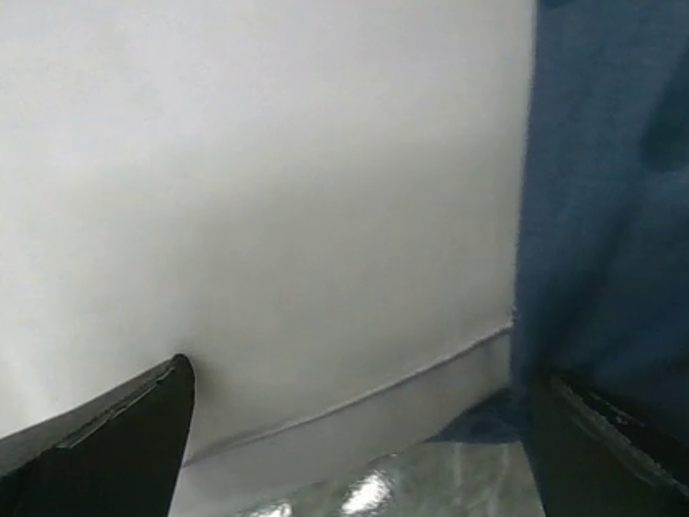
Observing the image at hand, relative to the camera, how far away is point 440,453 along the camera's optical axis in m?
0.376

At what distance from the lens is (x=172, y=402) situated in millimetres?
137

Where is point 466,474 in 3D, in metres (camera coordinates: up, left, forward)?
(-0.129, -0.073, 0.374)

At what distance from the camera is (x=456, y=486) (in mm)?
374

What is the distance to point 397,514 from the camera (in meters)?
0.373

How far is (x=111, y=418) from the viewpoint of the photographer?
0.358 feet

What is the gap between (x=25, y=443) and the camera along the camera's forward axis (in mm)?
97

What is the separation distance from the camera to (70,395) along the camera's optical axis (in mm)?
175

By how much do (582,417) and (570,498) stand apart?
0.63 inches

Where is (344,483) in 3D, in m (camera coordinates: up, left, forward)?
(-0.134, 0.000, 0.377)

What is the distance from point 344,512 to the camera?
37.4 centimetres
